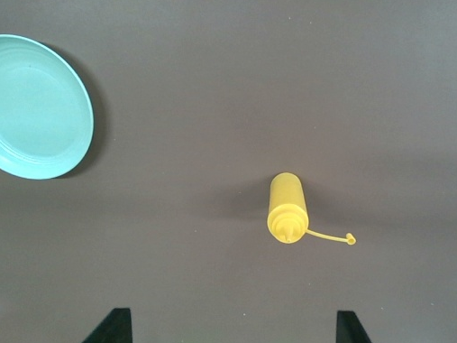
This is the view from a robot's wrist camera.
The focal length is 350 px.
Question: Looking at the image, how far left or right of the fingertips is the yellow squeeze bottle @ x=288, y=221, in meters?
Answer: Right 0.045 m

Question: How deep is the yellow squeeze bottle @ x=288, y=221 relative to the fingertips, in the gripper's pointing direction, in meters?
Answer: 0.230 m

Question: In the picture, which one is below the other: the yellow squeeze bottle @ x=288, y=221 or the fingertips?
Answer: The fingertips

